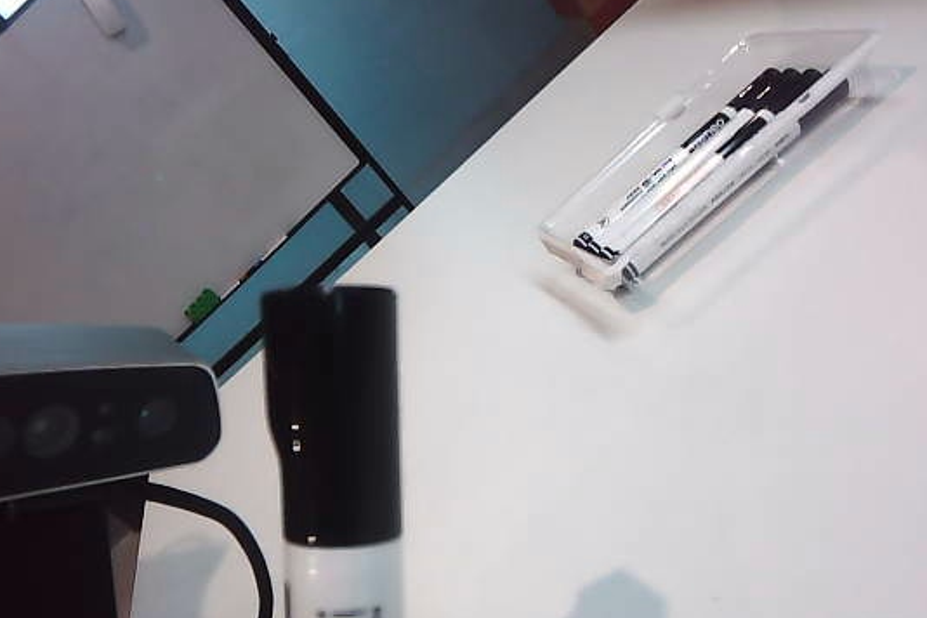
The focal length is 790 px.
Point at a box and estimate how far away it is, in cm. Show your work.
Location: (719, 155)
Endpoints: (573, 268), (835, 30)
Size in the image = √((835 - 573)² + (268 - 30)²) = 354 px
Real size ≈ 17.2 cm
Depth = focal length × real size / size in the image = 790 × 17.2 / 354 = 38.4 cm
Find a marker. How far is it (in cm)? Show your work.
Location: (332, 563)
Endpoints: (285, 547), (401, 544)
Size in the image = √((401 - 285)² + (547 - 544)²) = 116 px
Real size ≈ 1.5 cm
Depth = focal length × real size / size in the image = 790 × 1.5 / 116 = 10.2 cm
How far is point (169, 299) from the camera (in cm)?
230.1
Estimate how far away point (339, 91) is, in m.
2.695
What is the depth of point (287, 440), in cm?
9.9
